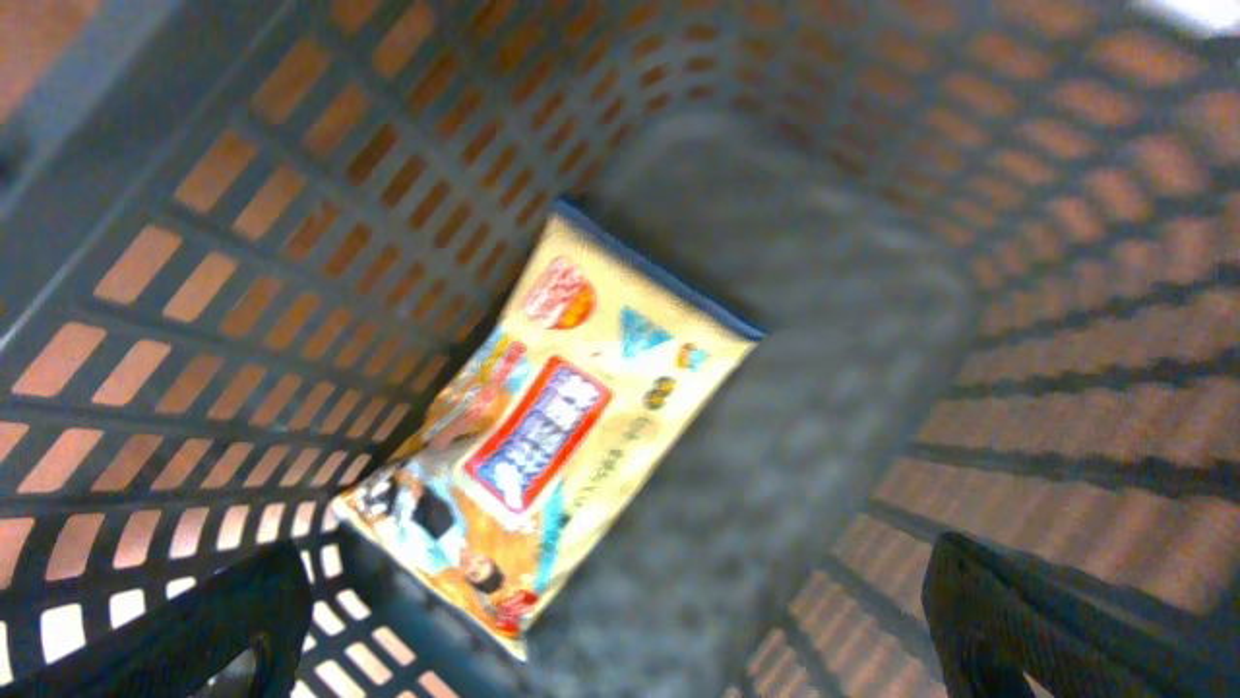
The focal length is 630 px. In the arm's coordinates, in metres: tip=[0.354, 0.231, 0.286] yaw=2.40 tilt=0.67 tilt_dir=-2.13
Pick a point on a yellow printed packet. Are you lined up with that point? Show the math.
Yellow printed packet: pixel (500, 493)
Going straight down, the gripper lands at: (685, 503)
Gap right in the image ≈ -0.095 m
Gap up in the image ≈ 0.005 m
Image right, in the arm's axes = (cos(yaw), sin(yaw)) = (cos(2.40), sin(2.40)) = (-0.737, 0.675)
Image up, in the arm's axes = (-sin(yaw), cos(yaw)) = (-0.675, -0.737)
Move = gap right × image right + gap up × image up = -0.095 × (-0.737, 0.675) + 0.005 × (-0.675, -0.737) = (0.067, -0.068) m
New position = tip + move = (0.354, 0.231) + (0.067, -0.068) = (0.421, 0.163) m
Length of the move = √(0.067² + (-0.068)²) = 0.095 m
Lined up (within 0.02 m)? 0.095 ≥ 0.02, so no
